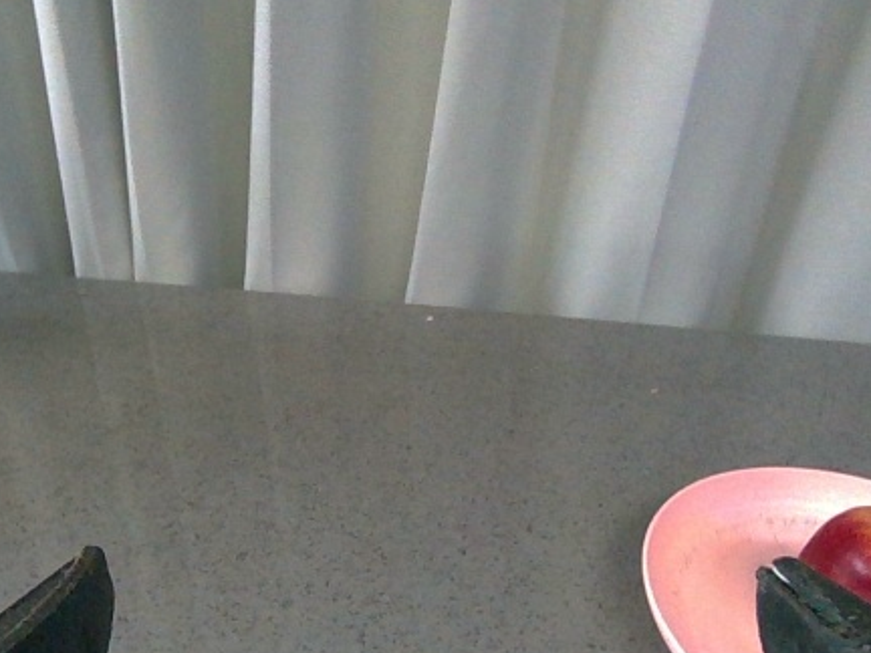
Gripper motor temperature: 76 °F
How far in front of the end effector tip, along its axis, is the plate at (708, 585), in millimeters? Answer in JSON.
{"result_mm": 246}
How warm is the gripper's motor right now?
The gripper motor is at 76 °F.
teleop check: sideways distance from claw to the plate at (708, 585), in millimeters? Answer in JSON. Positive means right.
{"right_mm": 181}
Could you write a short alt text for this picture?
A red fruit sits in a pink dish on a speckled grey surface, with pale curtains behind and dark gripper fingers in the foreground.
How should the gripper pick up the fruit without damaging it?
Close the fingers gently around its sides so the skin doesn't bruise.
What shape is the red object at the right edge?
Rounded, like a ball
